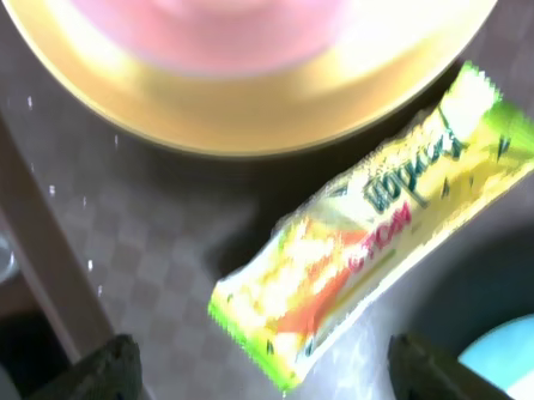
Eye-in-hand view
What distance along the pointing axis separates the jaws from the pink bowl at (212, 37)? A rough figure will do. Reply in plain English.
I'd say 9 centimeters.

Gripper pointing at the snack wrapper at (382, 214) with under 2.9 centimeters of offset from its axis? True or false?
false

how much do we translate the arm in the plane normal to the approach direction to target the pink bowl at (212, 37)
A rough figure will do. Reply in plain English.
2 centimeters to the left and 7 centimeters up, then it's aligned.

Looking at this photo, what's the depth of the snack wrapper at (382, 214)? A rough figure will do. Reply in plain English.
Roughly 14 centimeters from the viewpoint.

